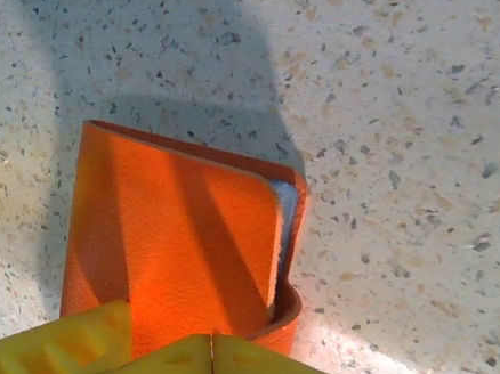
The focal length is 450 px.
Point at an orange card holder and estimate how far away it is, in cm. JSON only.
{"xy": [184, 230], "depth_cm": 11.5}
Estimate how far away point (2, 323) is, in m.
0.181
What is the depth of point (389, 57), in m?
0.104
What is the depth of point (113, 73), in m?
0.141
